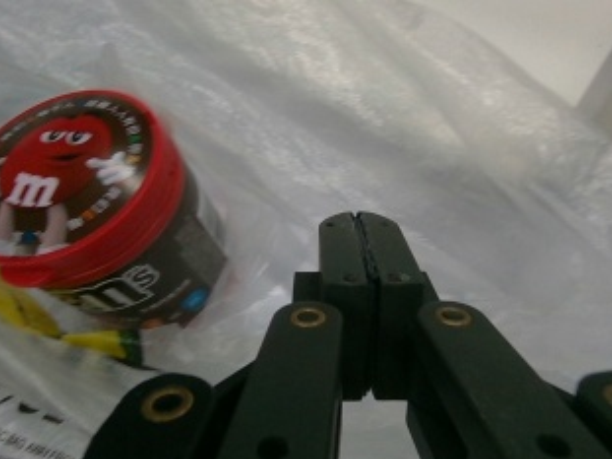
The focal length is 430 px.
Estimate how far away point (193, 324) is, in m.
0.176
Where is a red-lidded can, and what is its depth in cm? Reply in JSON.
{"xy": [79, 205], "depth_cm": 11.6}
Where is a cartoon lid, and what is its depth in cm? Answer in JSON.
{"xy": [54, 178], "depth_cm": 12.0}
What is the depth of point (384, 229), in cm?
10.0
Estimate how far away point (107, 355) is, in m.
0.169
